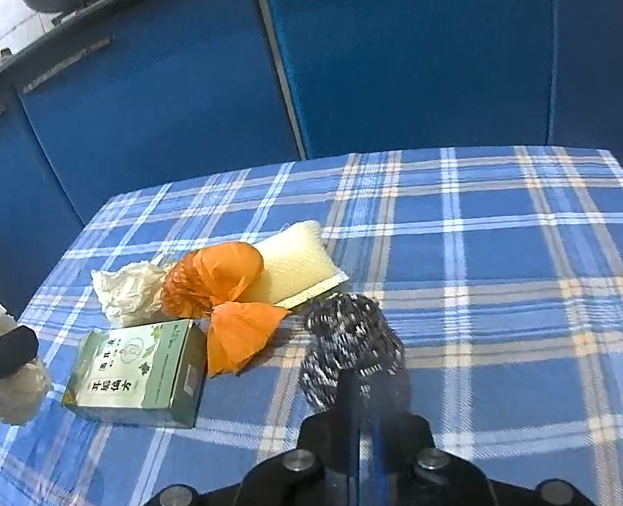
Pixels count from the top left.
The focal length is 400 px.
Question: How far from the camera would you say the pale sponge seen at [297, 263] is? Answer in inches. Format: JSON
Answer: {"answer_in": 9.1}

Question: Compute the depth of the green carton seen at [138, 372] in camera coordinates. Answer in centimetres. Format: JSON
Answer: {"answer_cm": 19.4}

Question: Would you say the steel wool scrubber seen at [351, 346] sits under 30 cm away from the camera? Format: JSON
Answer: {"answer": true}

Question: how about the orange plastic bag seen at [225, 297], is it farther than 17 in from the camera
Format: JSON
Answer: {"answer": false}

